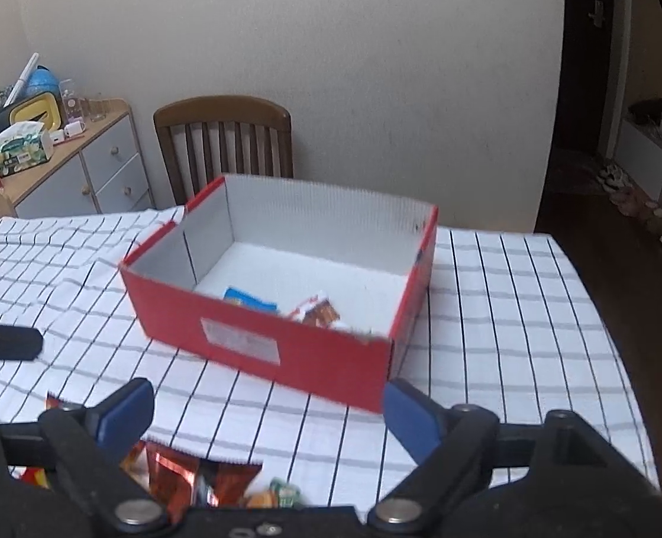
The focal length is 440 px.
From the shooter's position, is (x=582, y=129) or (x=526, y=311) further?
(x=582, y=129)

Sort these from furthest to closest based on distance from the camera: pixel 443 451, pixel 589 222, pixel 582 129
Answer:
pixel 582 129 → pixel 589 222 → pixel 443 451

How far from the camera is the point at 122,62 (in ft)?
3.646

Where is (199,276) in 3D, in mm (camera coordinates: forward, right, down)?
(547, -168, 9)

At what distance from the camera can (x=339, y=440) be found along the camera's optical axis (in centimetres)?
37.1

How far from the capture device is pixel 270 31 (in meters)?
1.061

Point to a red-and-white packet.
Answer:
(317, 311)

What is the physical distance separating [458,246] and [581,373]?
251 mm

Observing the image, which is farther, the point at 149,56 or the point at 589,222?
the point at 589,222

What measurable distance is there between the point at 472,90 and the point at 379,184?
409 millimetres

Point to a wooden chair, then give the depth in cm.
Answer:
(225, 139), 124.6 cm

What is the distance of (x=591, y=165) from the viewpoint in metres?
2.495

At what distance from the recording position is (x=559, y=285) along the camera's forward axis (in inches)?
20.75

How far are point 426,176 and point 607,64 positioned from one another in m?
2.192

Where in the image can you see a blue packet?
(249,298)

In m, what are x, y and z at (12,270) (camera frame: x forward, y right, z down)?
(0.585, -0.517, -0.002)

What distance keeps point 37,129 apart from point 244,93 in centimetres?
58.4

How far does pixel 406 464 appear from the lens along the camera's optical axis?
1.145 ft

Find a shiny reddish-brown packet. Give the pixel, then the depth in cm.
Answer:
(186, 477), 27.7 cm

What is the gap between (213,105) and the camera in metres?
1.158

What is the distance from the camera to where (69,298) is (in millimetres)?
524
